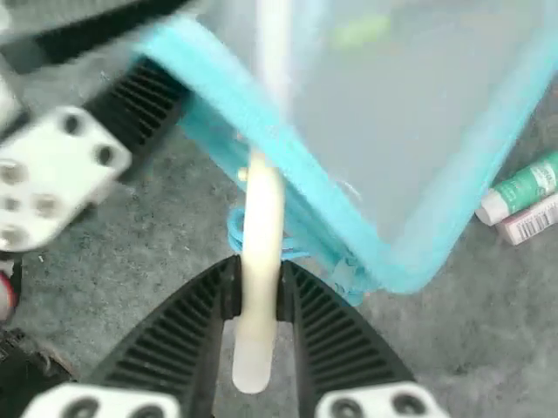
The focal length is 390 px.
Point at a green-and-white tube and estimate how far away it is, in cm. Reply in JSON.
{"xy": [523, 187], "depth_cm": 24.5}
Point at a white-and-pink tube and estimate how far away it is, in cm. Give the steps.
Position in the image: (534, 217)
Edge pixels: (526, 209), (539, 232)
Apparent size = √((539 − 526)² + (232 − 209)²) = 26 px
Physical size ≈ 1.8 cm
Distance from the camera = focal length × physical size / apparent size = 390 × 1.8 / 26 = 27.0 cm
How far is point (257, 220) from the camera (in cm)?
12.3
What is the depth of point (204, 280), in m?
0.116
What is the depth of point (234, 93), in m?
0.114
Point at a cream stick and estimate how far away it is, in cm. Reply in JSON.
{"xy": [260, 226], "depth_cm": 12.4}
